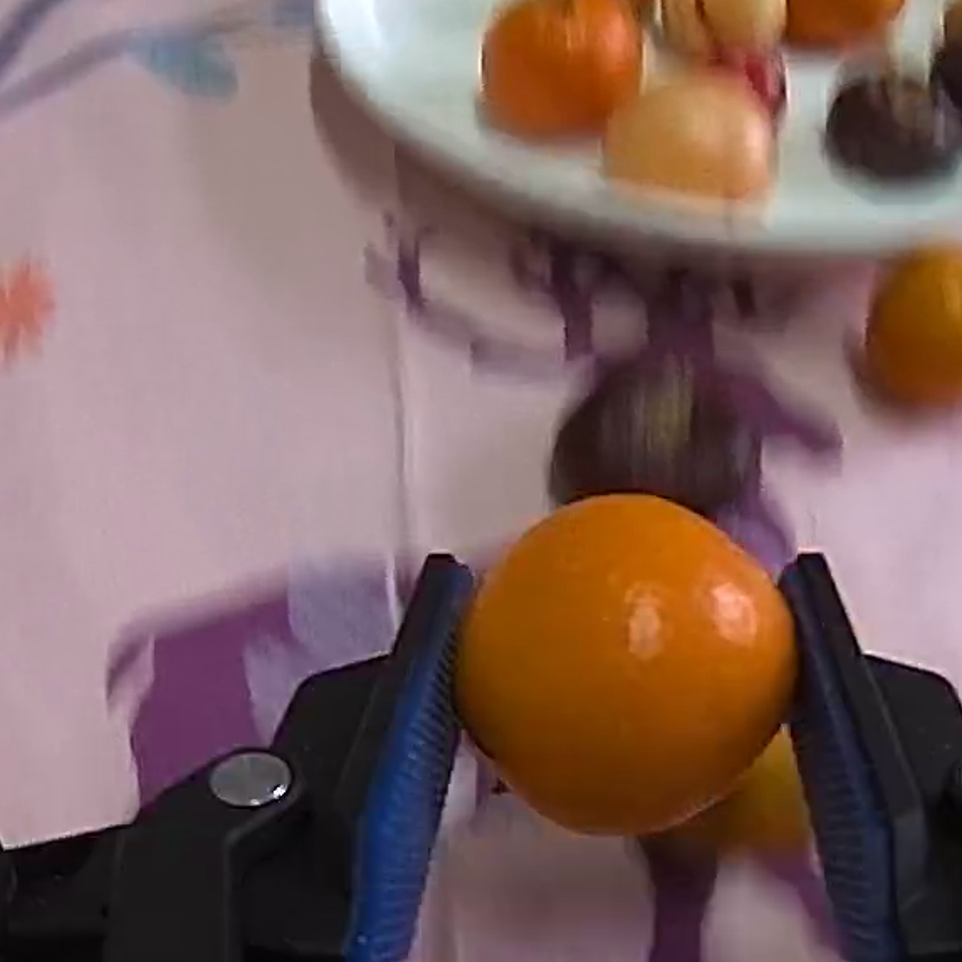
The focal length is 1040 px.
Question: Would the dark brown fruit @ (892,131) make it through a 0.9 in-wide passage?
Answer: no

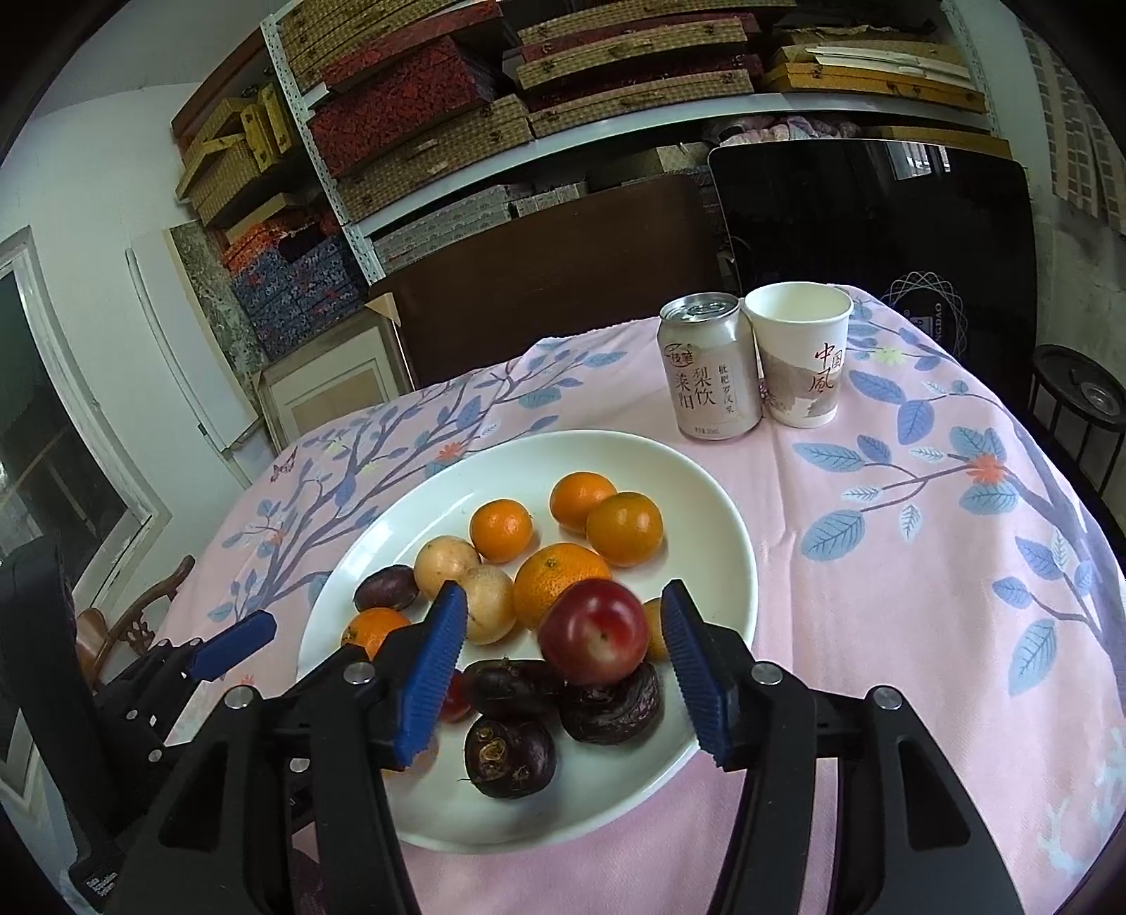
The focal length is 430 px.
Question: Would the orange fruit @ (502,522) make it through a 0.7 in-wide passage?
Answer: no

